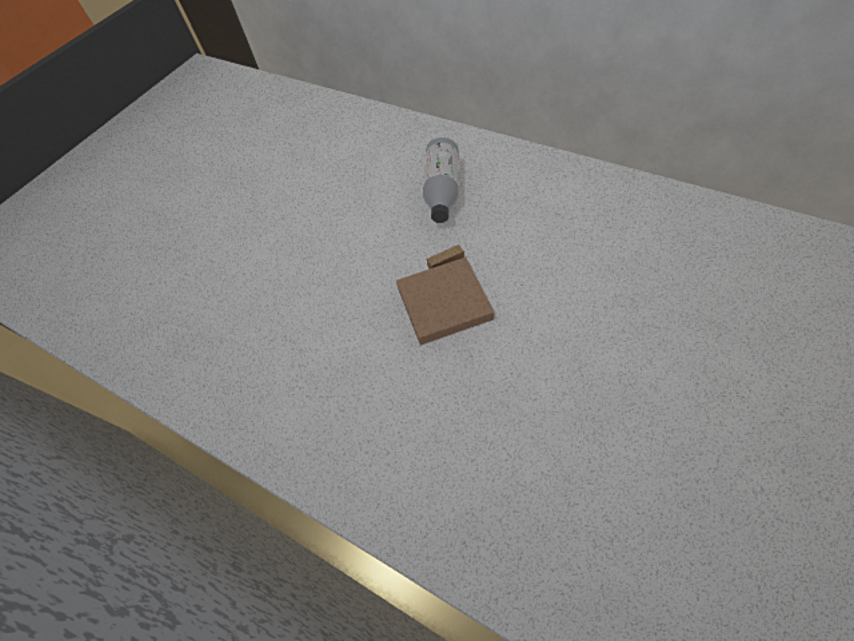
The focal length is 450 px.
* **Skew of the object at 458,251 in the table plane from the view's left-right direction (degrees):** 27
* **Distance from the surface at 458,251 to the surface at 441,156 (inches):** 7.2
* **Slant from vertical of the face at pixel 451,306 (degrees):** 90
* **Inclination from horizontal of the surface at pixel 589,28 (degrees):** 90
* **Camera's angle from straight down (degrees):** 31
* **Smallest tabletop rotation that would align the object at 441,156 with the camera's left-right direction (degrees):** 88
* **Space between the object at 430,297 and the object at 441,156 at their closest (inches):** 3.3
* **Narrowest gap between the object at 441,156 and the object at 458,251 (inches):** 2.1
